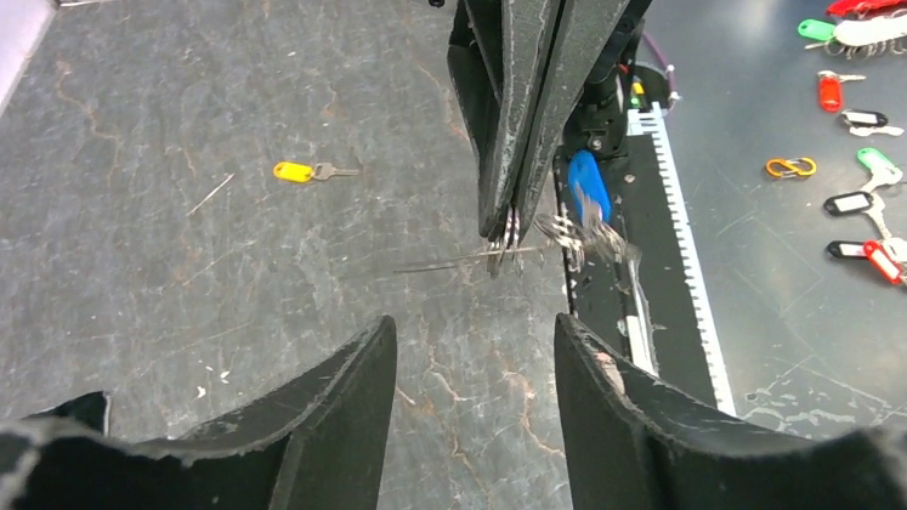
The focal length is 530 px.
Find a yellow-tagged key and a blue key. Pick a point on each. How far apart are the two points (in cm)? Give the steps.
Yellow-tagged key: at (290, 171), depth ≈ 60.2 cm
Blue key: at (583, 169), depth ≈ 56.7 cm
Difference across the image ≈ 32.9 cm
Depth difference = 60.2 - 56.7 = 3.5 cm
Distance = √(difference across the image² + depth difference²) = √(32.9² + 3.5²) = 33.1 cm
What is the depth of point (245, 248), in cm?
55.9
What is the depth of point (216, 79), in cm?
68.4
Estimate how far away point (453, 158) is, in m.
0.60
